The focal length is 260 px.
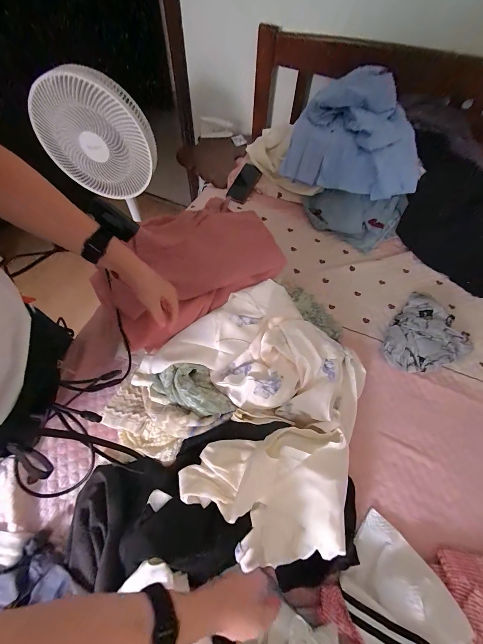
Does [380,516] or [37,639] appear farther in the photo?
[380,516]

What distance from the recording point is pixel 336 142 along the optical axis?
879 millimetres

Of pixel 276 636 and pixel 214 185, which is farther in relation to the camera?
pixel 214 185

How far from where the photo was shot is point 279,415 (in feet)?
1.789

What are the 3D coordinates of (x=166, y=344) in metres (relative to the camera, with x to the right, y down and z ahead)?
(-0.160, 0.048, 0.560)

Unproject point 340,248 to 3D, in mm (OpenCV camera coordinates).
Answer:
(337, -250, 892)

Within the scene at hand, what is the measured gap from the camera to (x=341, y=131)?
842 mm

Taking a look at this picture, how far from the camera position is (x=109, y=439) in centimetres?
56.9

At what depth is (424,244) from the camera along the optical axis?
893mm

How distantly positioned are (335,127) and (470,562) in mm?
1128

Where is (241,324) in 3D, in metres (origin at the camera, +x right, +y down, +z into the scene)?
(0.000, 0.005, 0.568)

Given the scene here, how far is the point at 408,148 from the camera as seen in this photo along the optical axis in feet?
2.645

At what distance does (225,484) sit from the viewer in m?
0.444

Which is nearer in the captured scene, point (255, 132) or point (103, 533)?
point (103, 533)

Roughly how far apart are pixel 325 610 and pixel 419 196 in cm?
109.9

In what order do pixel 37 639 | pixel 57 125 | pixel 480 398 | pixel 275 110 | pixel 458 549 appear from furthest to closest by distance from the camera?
pixel 275 110, pixel 57 125, pixel 480 398, pixel 458 549, pixel 37 639

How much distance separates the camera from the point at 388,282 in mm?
822

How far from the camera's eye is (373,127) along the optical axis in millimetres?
785

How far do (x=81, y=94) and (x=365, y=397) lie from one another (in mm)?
1074

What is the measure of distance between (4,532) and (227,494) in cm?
41.0

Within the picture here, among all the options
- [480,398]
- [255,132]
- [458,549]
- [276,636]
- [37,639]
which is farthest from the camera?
[255,132]

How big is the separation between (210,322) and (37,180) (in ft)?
1.180

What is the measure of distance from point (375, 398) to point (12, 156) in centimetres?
78.7
